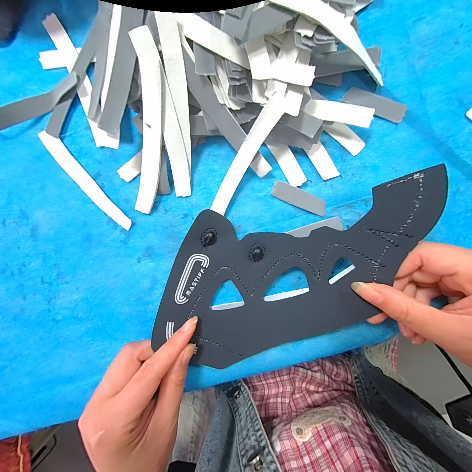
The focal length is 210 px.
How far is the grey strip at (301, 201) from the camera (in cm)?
17.0
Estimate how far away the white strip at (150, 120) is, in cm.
15.0
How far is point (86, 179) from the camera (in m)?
0.168
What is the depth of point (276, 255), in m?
0.135
